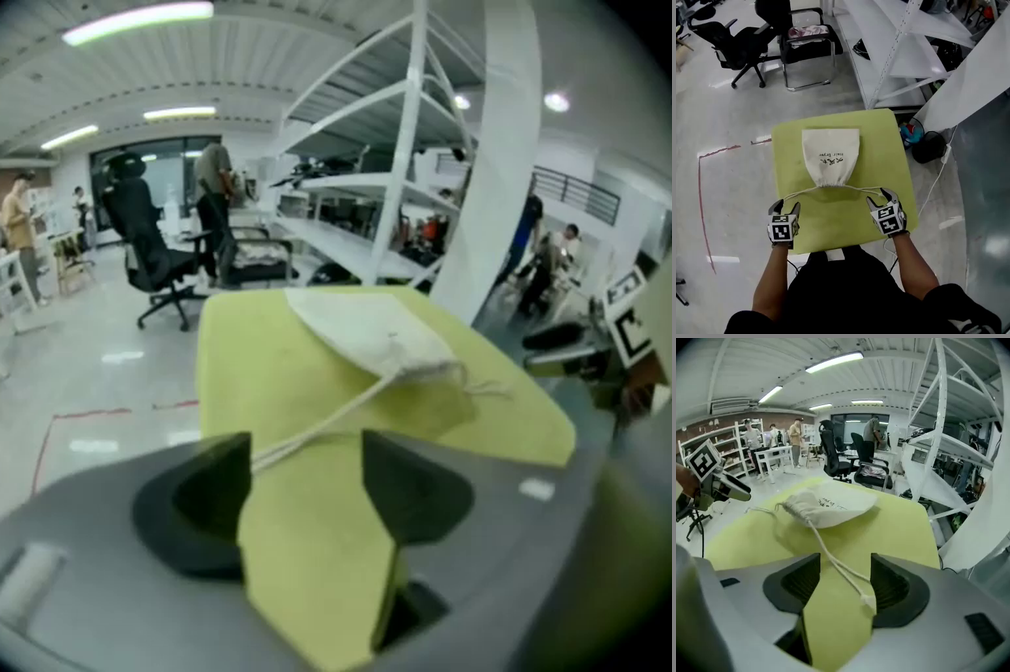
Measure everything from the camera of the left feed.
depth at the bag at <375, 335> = 13.1in
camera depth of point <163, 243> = 32.3in
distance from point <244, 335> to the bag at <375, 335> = 8.4in
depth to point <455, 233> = 35.4in
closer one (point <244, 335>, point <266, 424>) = point <266, 424>
